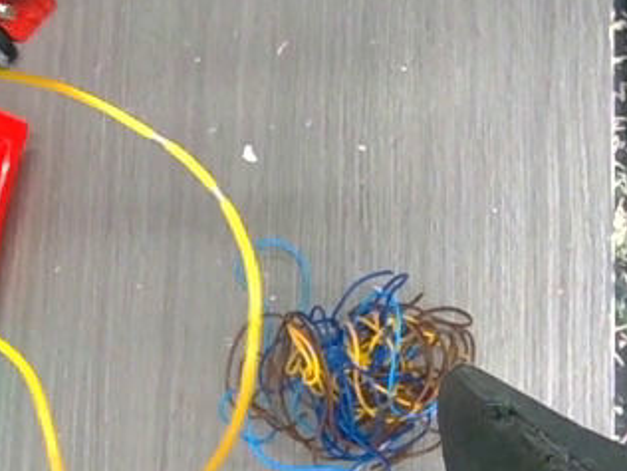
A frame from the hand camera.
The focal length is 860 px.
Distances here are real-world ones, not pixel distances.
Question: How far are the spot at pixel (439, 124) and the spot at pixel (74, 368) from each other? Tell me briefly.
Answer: Approximately 24.6 cm.

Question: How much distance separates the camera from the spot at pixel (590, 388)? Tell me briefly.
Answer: Approximately 43.6 cm.

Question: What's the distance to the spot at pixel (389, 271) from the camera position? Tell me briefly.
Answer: It's 46.3 cm away.

